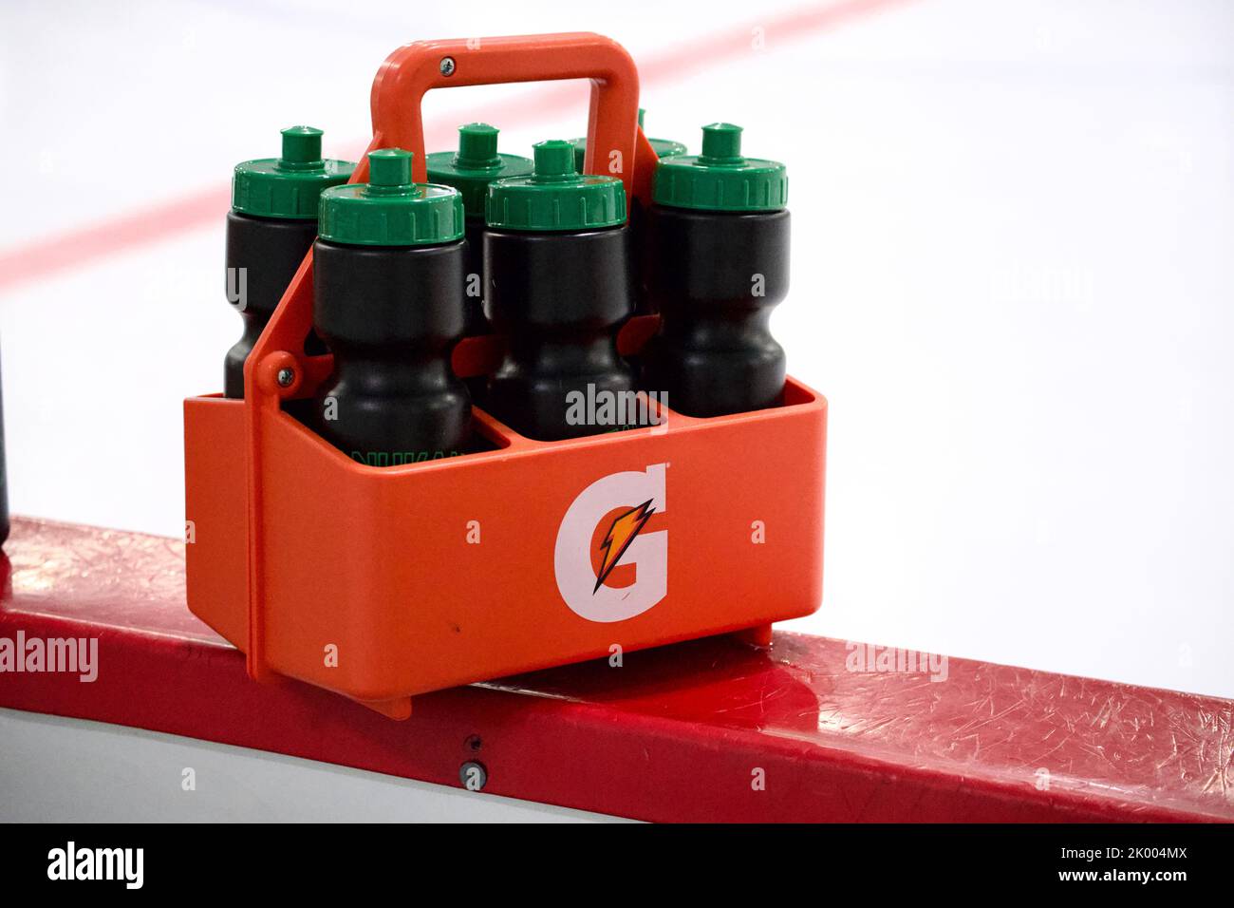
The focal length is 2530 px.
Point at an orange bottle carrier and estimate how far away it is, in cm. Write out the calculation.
Pixel: (505, 503)
Opposite edges: (189, 553), (826, 409)
Apparent size = √((826 - 189)² + (553 - 409)²) = 653 px
Actual size ≈ 33.9 cm
Depth = focal length × actual size / apparent size = 2530 × 33.9 / 653 = 131.3 cm
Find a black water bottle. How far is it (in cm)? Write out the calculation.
Pixel: (391, 316)
Opposite edges: (386, 148), (396, 464)
Apparent size = √((396 - 386)² + (464 - 148)²) = 316 px
Actual size ≈ 15.6 cm
Depth = focal length × actual size / apparent size = 2530 × 15.6 / 316 = 124.9 cm
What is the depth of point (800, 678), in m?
1.406
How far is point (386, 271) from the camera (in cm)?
123.5
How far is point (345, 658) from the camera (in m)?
1.283
